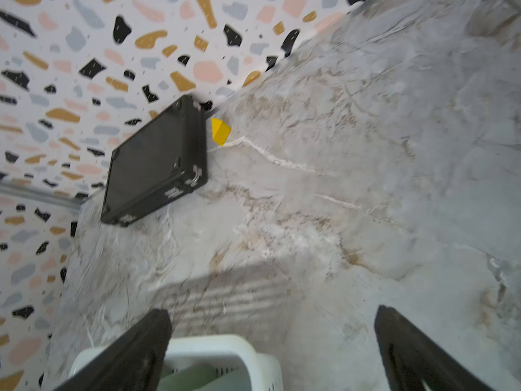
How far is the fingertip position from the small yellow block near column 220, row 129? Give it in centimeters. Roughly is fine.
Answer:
42 cm.
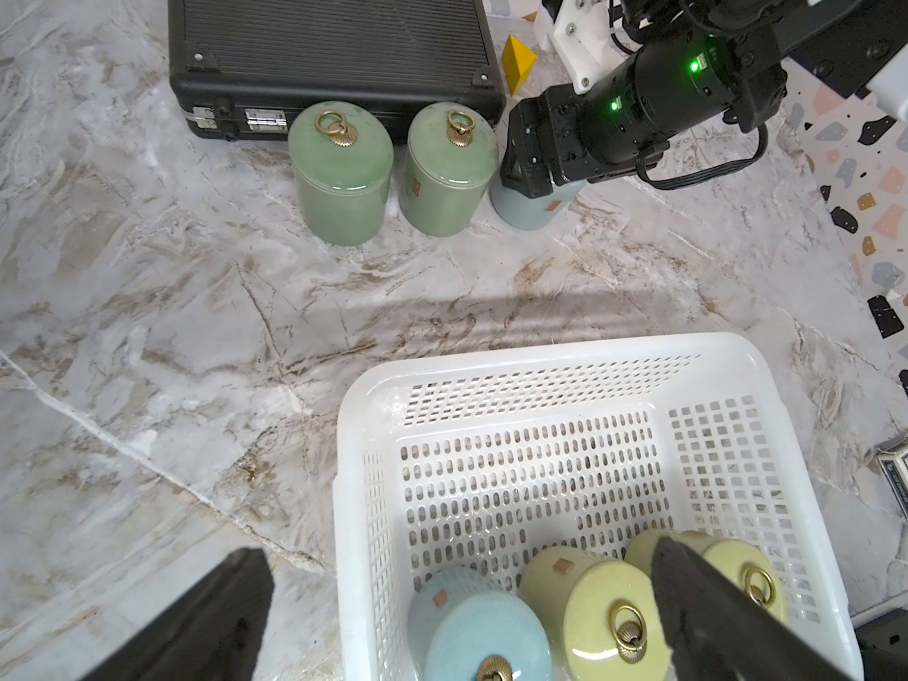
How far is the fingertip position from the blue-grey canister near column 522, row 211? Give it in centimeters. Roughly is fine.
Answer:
36 cm.
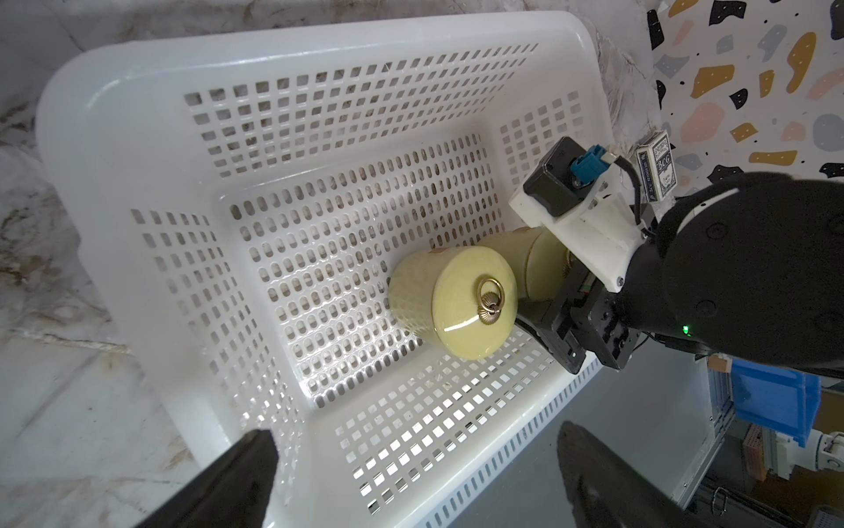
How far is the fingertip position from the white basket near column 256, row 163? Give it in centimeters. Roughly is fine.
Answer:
19 cm.
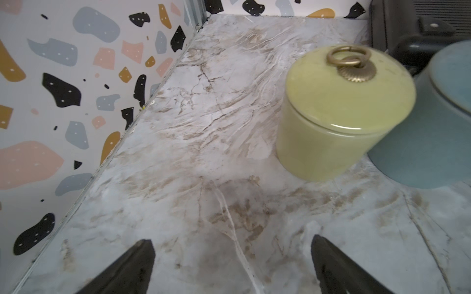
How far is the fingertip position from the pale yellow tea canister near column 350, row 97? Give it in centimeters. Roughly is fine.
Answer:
11 cm.
